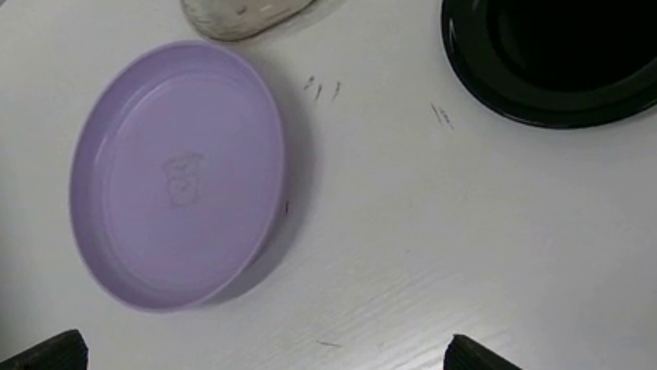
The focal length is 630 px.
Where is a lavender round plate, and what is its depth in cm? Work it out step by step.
Location: (179, 176)
Edge pixels: (178, 44), (178, 308)
Size in pixels = 308 − 44 = 264 px
Physical size ≈ 19.8 cm
Depth = focal length × physical size / size in pixels = 630 × 19.8 / 264 = 47.2 cm
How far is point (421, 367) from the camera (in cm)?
37.8
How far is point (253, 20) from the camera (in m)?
0.462
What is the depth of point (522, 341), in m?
0.351
